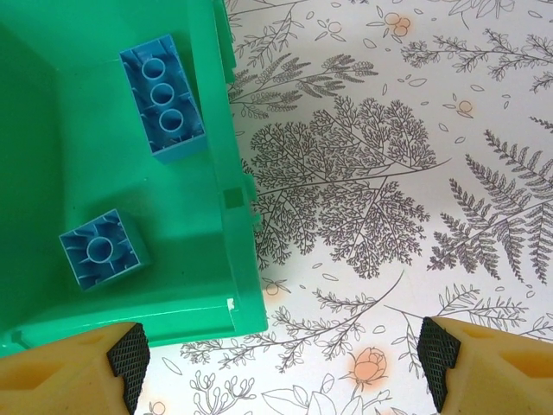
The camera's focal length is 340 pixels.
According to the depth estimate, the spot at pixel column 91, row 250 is 0.168m from the camera.
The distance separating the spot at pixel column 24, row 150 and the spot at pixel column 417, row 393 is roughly 0.242m.
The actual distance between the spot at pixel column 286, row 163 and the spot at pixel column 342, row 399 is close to 0.135m.
